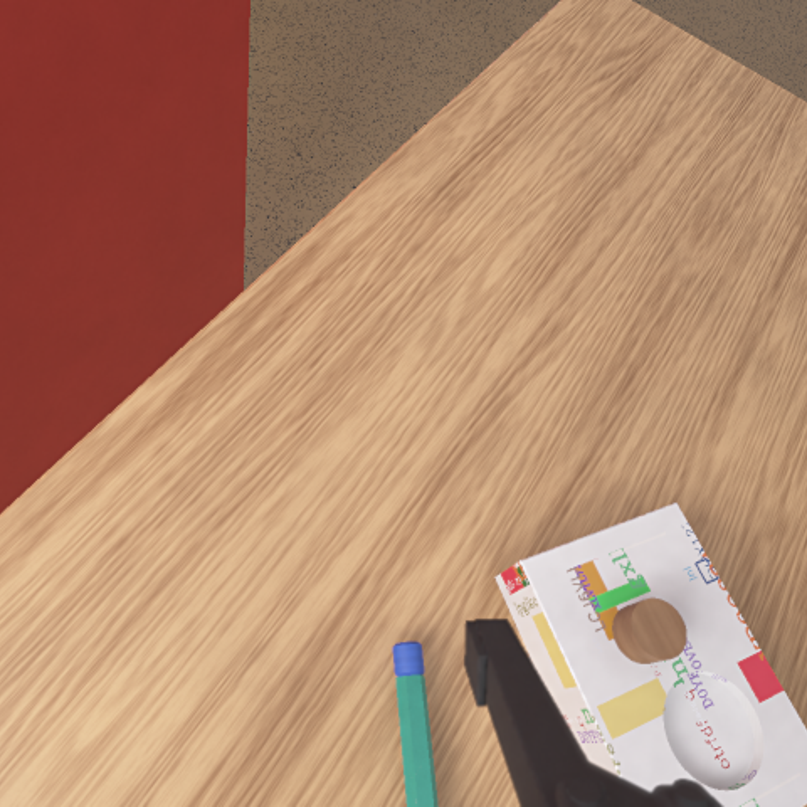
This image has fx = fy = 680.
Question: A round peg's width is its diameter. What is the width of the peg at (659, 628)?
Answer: about 0.02 m

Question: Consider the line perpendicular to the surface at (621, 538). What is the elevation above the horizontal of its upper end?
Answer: about 90 deg

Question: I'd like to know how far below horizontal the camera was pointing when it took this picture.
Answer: about 60 deg

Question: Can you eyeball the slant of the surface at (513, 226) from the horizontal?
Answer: about 0 deg

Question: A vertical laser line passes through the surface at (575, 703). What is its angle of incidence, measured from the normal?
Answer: about 89 deg

